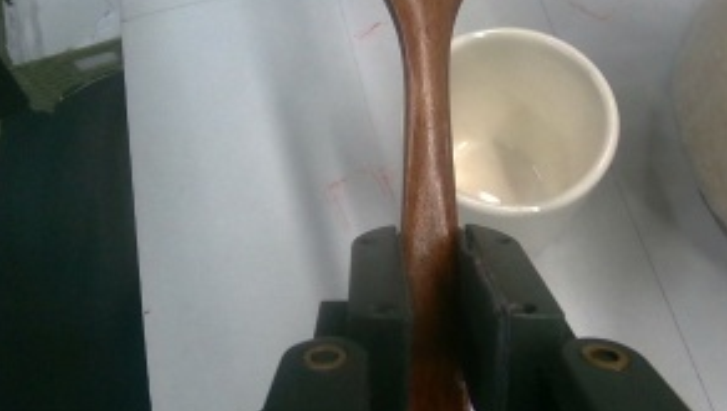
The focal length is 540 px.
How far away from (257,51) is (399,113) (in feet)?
0.246

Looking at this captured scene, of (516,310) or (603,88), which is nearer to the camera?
(516,310)

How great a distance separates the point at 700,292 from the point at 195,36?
248 millimetres

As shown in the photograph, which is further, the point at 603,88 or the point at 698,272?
the point at 698,272

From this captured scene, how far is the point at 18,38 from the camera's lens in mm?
1018

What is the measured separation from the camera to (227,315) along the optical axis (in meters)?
0.214

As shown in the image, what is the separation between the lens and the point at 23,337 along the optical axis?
28.4 cm

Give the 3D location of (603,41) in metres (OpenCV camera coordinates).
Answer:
(0.110, -0.075, 0.247)

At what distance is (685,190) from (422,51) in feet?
0.556

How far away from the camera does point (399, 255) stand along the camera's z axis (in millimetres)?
88

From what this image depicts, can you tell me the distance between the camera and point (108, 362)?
0.889ft

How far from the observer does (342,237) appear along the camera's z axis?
0.222 m

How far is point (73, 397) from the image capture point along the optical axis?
0.267m

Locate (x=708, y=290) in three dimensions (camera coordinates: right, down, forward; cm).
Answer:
(13.2, 3.2, 20.0)

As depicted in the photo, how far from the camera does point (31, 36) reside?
3.365 ft

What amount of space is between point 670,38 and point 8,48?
1.105 m

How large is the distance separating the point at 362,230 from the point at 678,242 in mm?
126

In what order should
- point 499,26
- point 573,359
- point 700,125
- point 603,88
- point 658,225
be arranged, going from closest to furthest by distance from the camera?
point 573,359, point 603,88, point 700,125, point 658,225, point 499,26

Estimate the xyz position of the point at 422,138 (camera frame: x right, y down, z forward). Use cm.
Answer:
(1.0, -1.2, 9.6)

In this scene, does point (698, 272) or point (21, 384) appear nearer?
point (698, 272)

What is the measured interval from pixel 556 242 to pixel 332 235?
90 mm

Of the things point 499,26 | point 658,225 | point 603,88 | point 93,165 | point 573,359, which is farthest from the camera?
point 93,165

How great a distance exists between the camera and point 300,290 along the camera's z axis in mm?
215
